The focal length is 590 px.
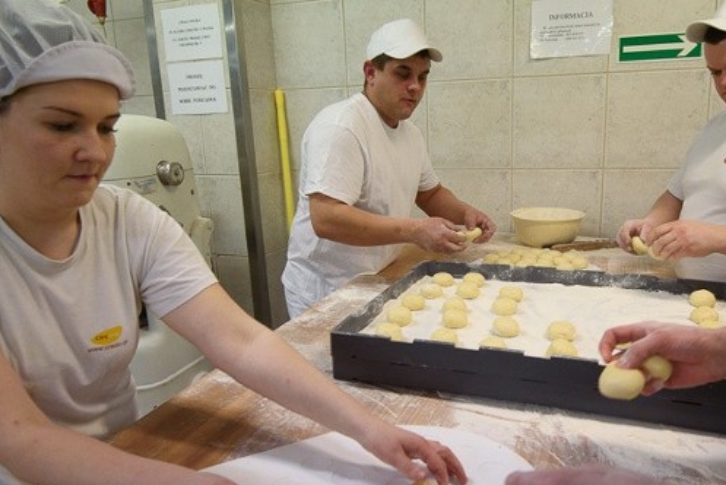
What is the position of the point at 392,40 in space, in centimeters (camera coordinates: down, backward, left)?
(-78, -231, -12)

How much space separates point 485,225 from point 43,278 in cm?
179

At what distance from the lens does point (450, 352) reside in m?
1.28

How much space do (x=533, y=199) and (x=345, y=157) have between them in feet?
3.93

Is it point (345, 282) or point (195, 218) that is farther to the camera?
point (195, 218)

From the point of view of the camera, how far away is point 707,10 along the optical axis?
2492 mm

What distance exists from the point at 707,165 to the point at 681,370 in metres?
1.28

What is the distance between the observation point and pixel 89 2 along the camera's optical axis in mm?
3211

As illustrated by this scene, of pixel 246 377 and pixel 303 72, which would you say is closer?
pixel 246 377

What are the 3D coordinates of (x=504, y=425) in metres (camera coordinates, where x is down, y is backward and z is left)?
(0.38, -1.18, -0.30)

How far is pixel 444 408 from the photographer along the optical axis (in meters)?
1.27

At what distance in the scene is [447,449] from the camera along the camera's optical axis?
3.38 feet

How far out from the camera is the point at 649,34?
261 centimetres

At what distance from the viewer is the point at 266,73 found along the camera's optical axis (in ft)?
11.0

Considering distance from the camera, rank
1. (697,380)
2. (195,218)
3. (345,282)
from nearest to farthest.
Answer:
(697,380) → (345,282) → (195,218)

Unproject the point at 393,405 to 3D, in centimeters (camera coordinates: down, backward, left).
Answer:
(37, -130, -7)

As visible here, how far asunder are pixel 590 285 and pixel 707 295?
0.35 m

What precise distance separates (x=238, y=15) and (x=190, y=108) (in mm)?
562

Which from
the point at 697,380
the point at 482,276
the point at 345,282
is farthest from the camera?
the point at 345,282

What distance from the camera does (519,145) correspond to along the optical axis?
9.73 feet

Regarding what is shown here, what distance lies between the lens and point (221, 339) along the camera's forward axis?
128 cm

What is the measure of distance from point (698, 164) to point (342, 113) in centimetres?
135

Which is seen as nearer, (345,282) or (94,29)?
(94,29)
